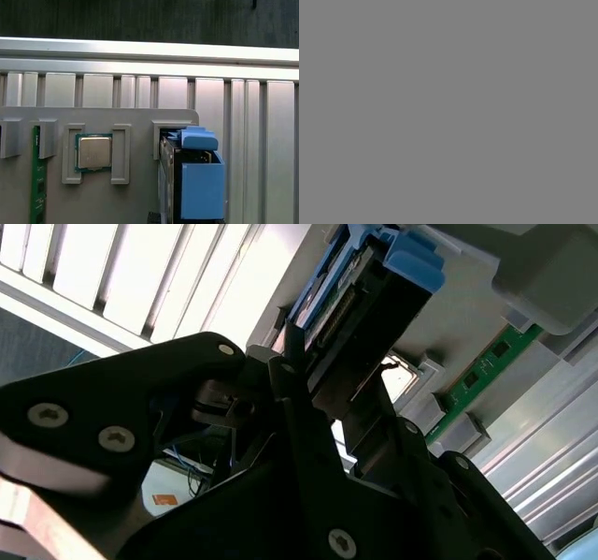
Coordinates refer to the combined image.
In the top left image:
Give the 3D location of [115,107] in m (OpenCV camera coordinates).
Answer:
(-0.035, -0.004, 0.286)

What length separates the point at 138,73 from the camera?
0.286 m

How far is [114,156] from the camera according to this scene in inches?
10.59

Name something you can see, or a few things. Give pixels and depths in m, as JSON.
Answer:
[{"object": "disk", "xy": [202, 187], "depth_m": 0.123}, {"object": "chip", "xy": [92, 153], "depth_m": 0.266}, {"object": "green memory stick", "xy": [36, 193], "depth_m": 0.257}]

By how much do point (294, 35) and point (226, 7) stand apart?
0.322 meters

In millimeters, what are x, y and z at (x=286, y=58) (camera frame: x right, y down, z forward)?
(151, -59, 283)

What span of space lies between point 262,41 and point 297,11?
212 mm

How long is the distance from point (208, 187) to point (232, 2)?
3.792ft

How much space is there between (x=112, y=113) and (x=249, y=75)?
0.153 meters

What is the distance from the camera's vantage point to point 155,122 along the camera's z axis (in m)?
0.270

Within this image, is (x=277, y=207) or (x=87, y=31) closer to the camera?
(x=277, y=207)

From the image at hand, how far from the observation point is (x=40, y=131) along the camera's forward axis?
255 mm

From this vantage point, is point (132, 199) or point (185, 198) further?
point (132, 199)

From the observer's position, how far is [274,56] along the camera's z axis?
284 millimetres

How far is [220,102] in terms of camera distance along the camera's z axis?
0.931ft

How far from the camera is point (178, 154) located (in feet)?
0.417

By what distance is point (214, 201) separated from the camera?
0.405 ft
